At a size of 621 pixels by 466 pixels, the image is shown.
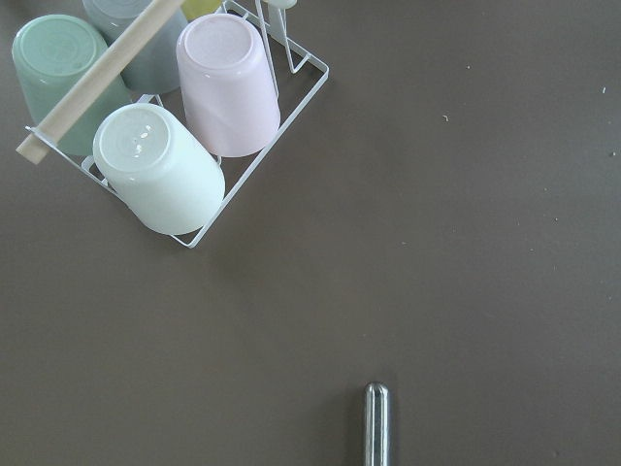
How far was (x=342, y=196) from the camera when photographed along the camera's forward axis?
446 millimetres

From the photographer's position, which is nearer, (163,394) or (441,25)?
(163,394)

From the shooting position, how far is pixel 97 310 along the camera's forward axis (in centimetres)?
41.8

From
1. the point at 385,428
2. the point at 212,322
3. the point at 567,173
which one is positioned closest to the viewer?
the point at 385,428

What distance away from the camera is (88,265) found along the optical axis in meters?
0.425

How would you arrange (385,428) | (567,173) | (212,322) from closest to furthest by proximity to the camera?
(385,428), (212,322), (567,173)

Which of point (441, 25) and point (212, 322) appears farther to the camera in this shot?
point (441, 25)

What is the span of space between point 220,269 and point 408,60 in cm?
29.0

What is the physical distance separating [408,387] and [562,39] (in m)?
0.402

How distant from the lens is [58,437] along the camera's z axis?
0.398m

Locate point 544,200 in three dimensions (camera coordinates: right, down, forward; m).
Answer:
(0.234, -0.035, 0.452)

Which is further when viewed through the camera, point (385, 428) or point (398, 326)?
point (398, 326)

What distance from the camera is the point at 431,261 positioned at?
1.435ft

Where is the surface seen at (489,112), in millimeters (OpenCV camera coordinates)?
(185, -128, 467)

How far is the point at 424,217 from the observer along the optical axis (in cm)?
44.5

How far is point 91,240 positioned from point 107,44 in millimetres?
194

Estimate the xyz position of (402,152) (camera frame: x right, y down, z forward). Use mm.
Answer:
(92, -84, 456)

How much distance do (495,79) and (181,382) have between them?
0.435 m

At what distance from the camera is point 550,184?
0.455 meters

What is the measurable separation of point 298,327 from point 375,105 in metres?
0.237

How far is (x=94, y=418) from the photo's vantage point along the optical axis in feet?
1.317

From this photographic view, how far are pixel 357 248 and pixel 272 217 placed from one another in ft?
0.289

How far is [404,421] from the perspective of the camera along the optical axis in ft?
1.346
